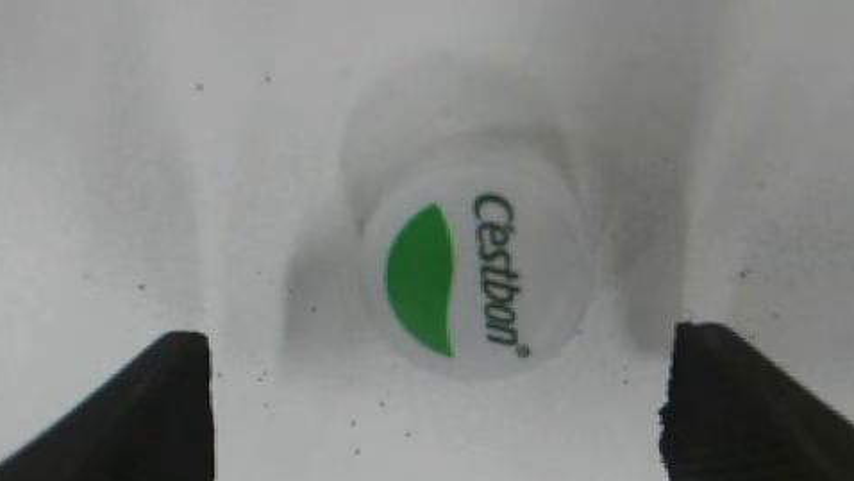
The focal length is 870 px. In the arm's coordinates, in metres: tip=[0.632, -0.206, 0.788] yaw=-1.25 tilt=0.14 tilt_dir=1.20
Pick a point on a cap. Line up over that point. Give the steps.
Cap: pixel (472, 283)
Spot straight below the gripper: (443, 391)
Gap right in the image ~ 0.004 m
Gap up in the image ~ 0.022 m
Image right, in the arm's axes = (cos(yaw), sin(yaw)) = (cos(-1.25), sin(-1.25)) = (0.315, -0.949)
Image up, in the arm's axes = (-sin(yaw), cos(yaw)) = (0.949, 0.315)
Move = gap right * image right + gap up * image up = 0.004 * (0.315, -0.949) + 0.022 * (0.949, 0.315) = (0.022, 0.003) m
New position = tip + move = (0.632, -0.206) + (0.022, 0.003) = (0.654, -0.203) m
Length of the move = sqrt(0.022**2 + 0.003**2) = 0.022 m
Lined up to begin with (within 0.02 m)? 0.022 >= 0.02, so no
